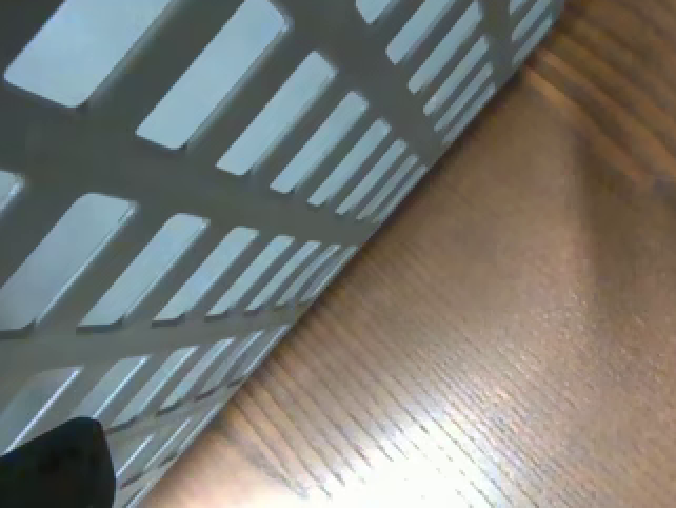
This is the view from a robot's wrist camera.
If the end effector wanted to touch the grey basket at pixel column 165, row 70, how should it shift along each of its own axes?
34 mm left, 50 mm up, 17 mm forward
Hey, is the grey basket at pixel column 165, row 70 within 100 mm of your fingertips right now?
yes
